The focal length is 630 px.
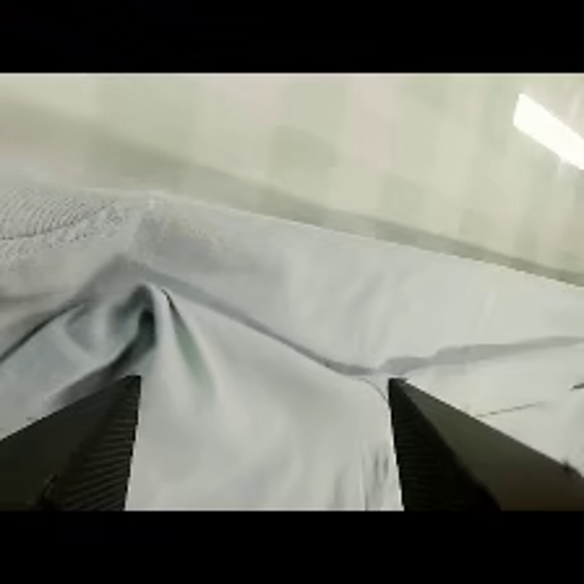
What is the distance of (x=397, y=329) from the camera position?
334 millimetres

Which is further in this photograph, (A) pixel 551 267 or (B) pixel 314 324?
(A) pixel 551 267

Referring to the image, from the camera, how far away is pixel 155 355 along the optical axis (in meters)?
0.214

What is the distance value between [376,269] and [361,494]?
11.9 centimetres

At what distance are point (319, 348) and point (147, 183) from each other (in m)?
0.114

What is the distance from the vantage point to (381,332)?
1.059ft

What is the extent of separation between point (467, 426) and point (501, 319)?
0.346 meters

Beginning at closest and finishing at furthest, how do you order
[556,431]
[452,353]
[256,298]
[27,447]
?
[27,447] < [256,298] < [452,353] < [556,431]

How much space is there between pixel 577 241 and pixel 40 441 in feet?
1.600

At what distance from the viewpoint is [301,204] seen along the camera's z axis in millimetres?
270

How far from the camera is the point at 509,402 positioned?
1.481 feet

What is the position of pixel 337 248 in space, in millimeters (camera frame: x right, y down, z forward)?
(30, -24, 287)

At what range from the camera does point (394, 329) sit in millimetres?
332

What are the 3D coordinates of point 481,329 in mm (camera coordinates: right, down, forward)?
(133, 18, 400)

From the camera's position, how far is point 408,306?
338 millimetres

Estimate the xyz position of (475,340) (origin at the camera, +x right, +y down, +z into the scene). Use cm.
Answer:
(12.9, 2.4, 39.7)

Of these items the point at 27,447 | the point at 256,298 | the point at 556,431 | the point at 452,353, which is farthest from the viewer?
the point at 556,431

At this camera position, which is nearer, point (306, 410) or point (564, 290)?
point (306, 410)

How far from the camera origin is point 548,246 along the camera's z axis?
1.481 ft

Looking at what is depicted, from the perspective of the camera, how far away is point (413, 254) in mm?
331

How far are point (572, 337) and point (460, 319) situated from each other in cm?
18.4

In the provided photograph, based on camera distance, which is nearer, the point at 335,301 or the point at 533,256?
the point at 335,301
